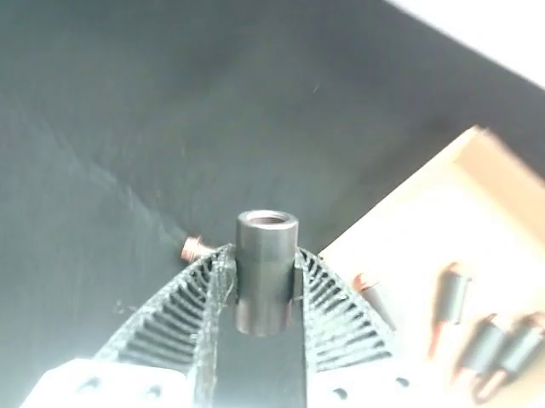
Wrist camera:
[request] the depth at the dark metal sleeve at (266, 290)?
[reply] It's roughly 12 cm from the lens.
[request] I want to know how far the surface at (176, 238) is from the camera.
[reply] Approximately 31 cm.
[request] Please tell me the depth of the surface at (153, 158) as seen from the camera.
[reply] The camera is 33 cm from the surface at (153, 158).
